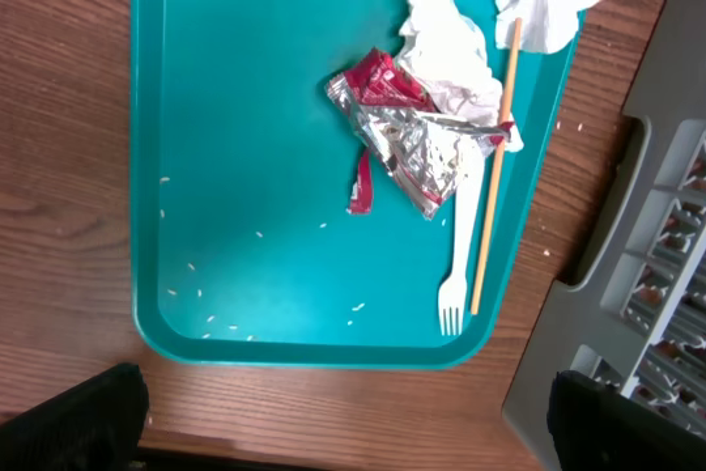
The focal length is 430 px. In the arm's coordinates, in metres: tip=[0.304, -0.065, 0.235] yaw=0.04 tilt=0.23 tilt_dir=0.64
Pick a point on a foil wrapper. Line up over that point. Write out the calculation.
Foil wrapper: pixel (428, 144)
Going straight down, the gripper lands at: (286, 180)
Offset right in the picture: about 0.097 m
Offset up in the picture: about 0.029 m
Picture right, in the arm's axes = (cos(yaw), sin(yaw)) = (cos(0.04), sin(0.04)) = (0.999, 0.040)
Picture up, in the arm's axes = (-sin(yaw), cos(yaw)) = (-0.040, 0.999)
Move = offset right * picture right + offset up * picture up = 0.097 * (0.999, 0.040) + 0.029 * (-0.040, 0.999) = (0.096, 0.033) m
Goal = tip + move = (0.304, -0.065) + (0.096, 0.033) = (0.400, -0.032) m
Distance to move = sqrt(0.096^2 + 0.033^2) = 0.102 m
Lined up before the move (within 0.02 m)? 0.102 >= 0.02, so no
